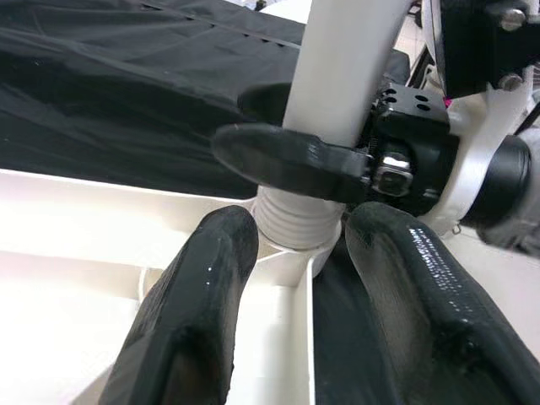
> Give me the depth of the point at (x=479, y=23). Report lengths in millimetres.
106
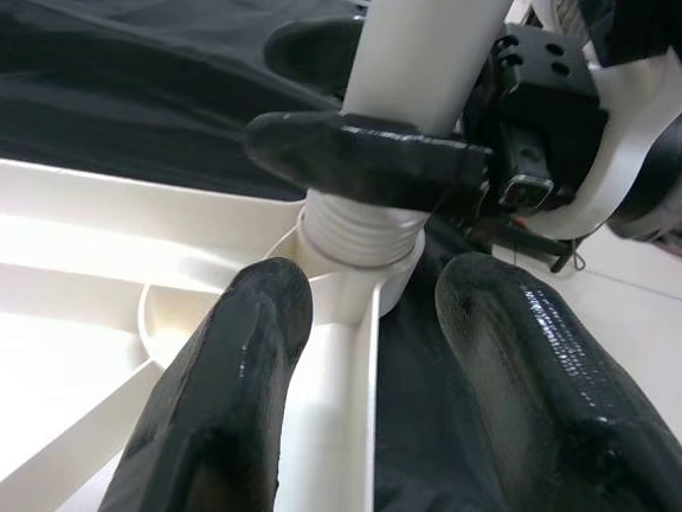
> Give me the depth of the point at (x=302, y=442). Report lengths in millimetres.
168
